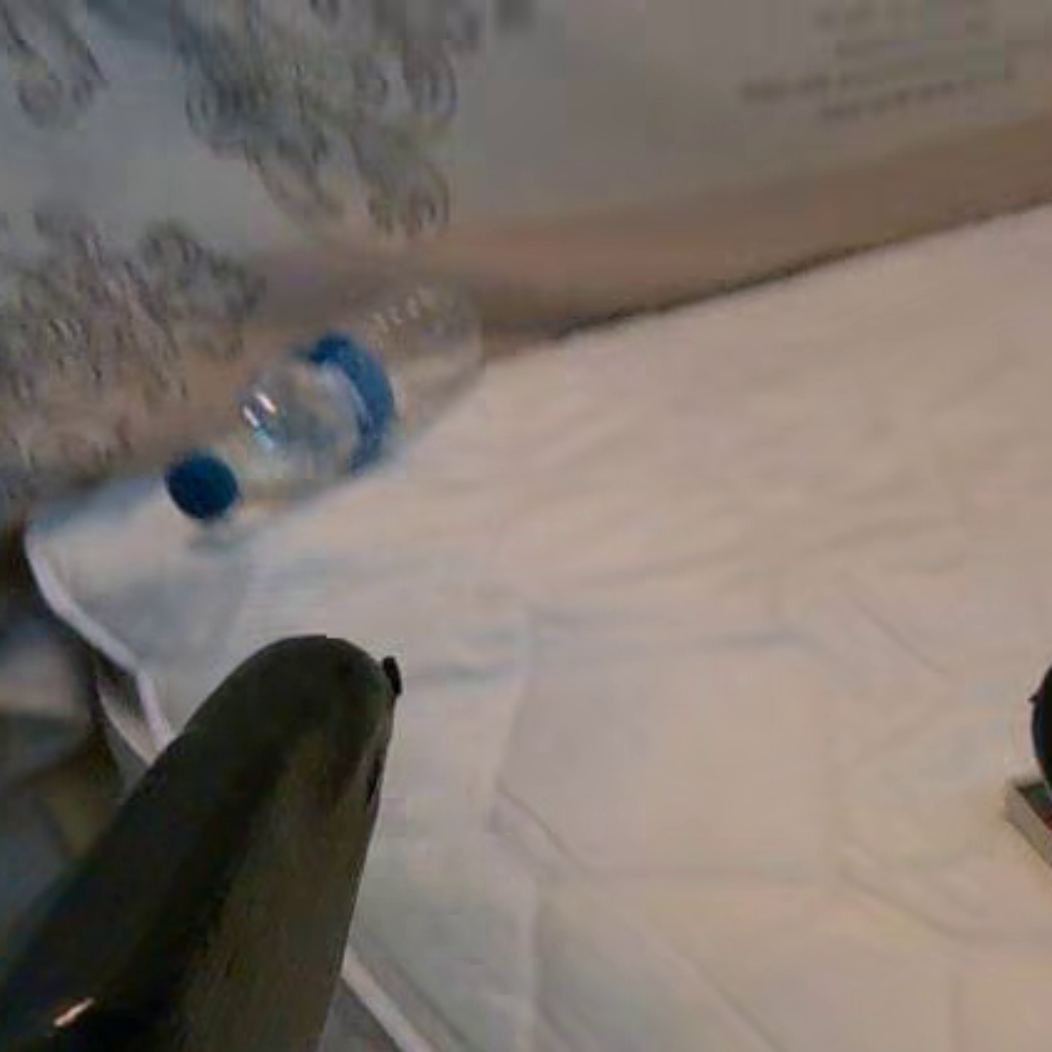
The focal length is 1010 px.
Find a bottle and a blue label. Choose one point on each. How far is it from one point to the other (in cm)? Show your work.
Bottle: at (365, 387), depth ≈ 49.6 cm
Blue label: at (332, 350), depth ≈ 49.1 cm
Offset in the image plane ≈ 2.3 cm
Depth offset = 49.6 − 49.1 = 0.5 cm
Distance = √(offset in the image plane² + depth offset²) = √(2.3² + 0.5²) = 2.4 cm
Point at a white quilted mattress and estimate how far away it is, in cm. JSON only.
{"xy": [726, 587], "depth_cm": 43.7}
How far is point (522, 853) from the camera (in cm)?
34.2
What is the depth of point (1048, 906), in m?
0.300
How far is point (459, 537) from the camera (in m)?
0.468
